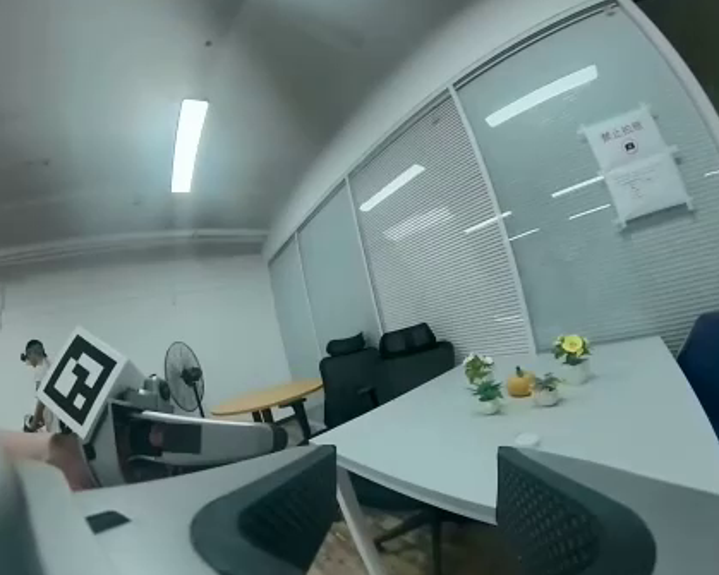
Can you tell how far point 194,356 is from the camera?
approximately 3.04 m
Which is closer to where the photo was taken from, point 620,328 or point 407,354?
point 620,328
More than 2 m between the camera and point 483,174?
no
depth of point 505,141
approximately 1.16 m
